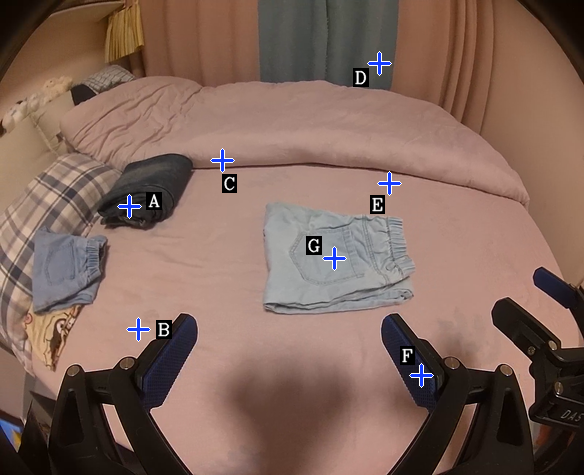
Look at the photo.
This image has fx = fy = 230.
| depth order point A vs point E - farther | Point E. |
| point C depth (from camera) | 57cm. |
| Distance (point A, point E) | 65cm. |
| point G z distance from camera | 35cm. |
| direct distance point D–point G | 114cm. |
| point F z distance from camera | 7cm. |
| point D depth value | 80cm. |
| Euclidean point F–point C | 62cm. |
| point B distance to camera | 30cm. |
